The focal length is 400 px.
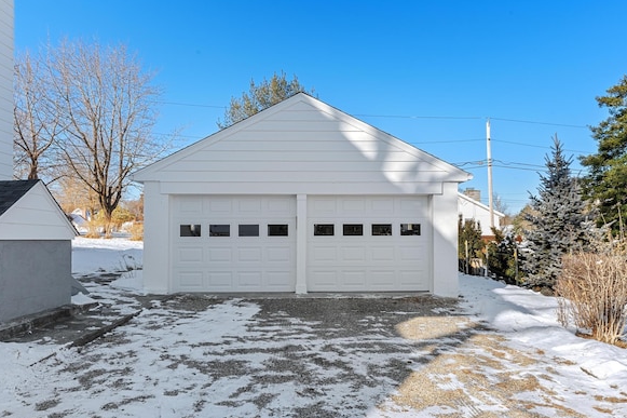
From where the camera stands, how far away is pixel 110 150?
22.6 m

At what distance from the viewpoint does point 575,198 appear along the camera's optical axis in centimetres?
975

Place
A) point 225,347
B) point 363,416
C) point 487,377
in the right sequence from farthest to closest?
point 225,347 > point 487,377 > point 363,416

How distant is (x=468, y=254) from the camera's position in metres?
16.0

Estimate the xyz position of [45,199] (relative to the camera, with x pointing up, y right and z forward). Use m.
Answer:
(0.15, -4.14, 6.13)

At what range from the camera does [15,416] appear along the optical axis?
3.18 metres

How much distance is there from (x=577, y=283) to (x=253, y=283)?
20.2 feet

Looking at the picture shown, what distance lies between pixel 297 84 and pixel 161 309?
18.1m

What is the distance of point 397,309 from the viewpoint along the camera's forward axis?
24.6 feet

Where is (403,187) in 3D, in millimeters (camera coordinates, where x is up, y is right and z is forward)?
(483, 2007, 8848)

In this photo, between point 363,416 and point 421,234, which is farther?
point 421,234

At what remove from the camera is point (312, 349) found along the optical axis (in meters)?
5.01

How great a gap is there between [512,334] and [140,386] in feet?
16.8

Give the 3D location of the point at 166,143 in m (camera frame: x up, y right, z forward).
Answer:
(4.03, -8.99, 24.27)

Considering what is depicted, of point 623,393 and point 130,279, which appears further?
point 130,279

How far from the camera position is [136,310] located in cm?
706

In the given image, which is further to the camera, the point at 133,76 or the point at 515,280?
the point at 133,76

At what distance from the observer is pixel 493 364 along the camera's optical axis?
4540 millimetres

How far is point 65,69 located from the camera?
848 inches

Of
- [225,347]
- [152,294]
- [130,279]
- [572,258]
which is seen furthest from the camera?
[130,279]

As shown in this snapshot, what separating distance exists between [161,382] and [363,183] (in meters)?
6.04

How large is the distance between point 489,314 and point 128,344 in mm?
5864

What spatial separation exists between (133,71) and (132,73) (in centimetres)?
14
